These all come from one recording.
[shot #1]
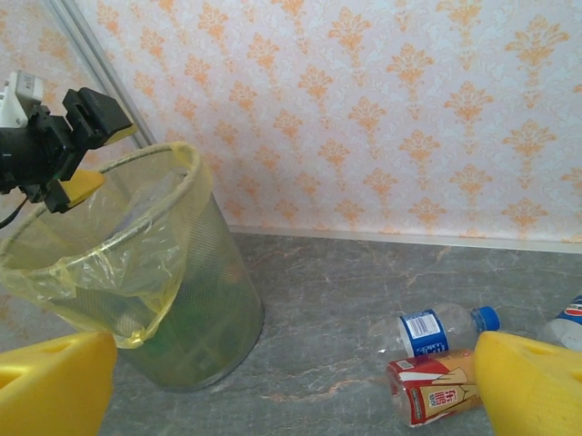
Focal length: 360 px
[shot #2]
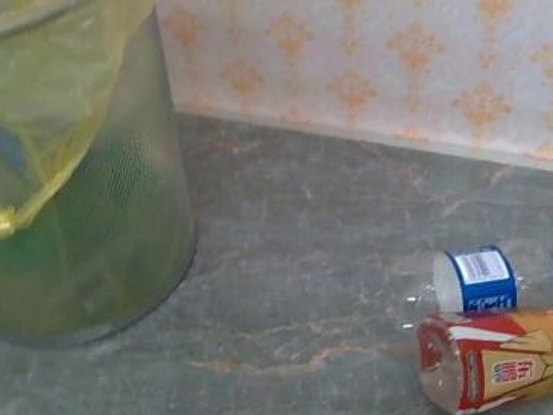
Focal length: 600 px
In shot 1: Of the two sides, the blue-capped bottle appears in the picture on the right.
